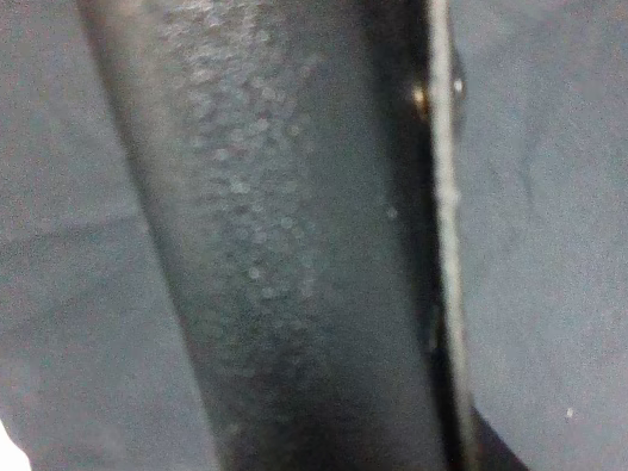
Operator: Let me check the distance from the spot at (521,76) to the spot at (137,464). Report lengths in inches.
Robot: approx 9 inches
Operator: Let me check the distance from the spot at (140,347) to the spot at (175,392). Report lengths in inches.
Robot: approx 1 inch
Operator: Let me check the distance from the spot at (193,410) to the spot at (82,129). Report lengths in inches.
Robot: approx 5 inches
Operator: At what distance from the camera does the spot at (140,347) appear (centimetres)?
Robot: I'd estimate 31 centimetres.
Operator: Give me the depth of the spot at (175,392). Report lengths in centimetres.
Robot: It's 32 centimetres away.
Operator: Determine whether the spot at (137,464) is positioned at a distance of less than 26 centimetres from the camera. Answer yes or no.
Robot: no
